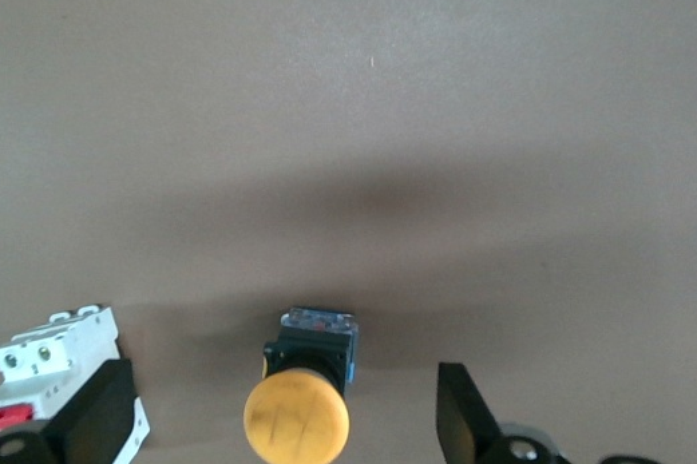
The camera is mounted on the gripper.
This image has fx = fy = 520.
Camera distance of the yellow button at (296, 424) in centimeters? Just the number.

18.7

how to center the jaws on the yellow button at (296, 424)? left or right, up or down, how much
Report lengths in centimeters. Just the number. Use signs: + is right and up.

[+0.1, -2.9]

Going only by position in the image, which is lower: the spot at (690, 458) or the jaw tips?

the spot at (690, 458)

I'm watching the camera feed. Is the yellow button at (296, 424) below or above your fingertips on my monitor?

below

